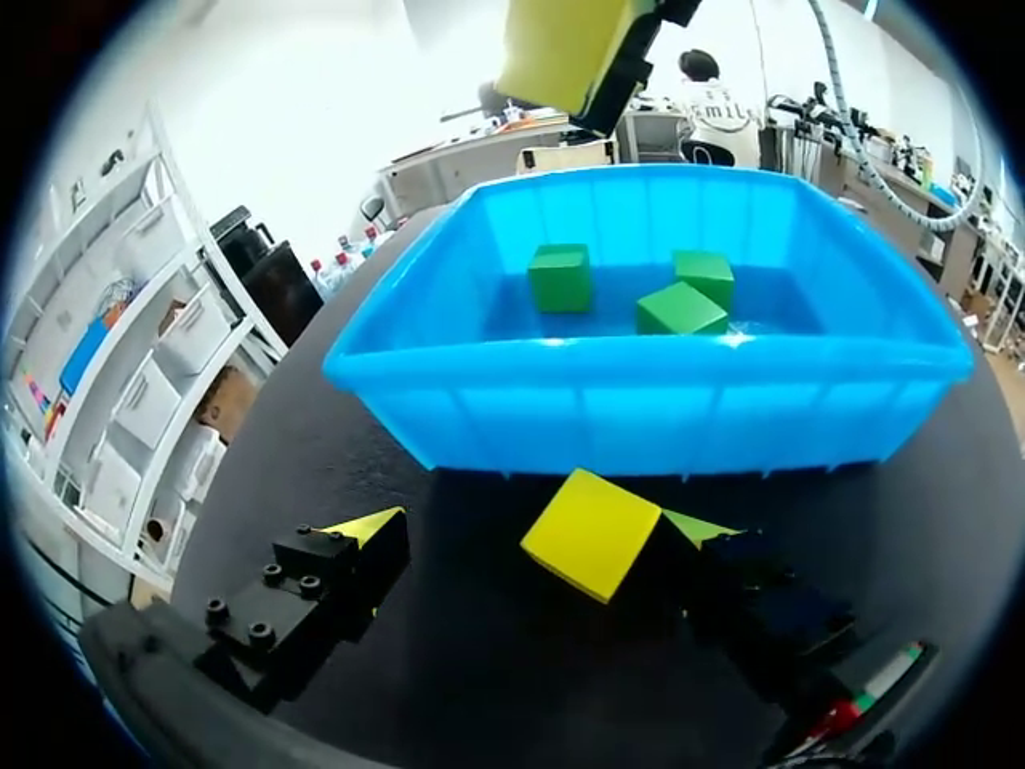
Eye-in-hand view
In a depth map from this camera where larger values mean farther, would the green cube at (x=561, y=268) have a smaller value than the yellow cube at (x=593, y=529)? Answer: no
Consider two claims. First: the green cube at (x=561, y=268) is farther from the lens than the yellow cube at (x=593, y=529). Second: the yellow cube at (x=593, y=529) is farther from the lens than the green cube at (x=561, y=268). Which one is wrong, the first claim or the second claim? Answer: the second claim
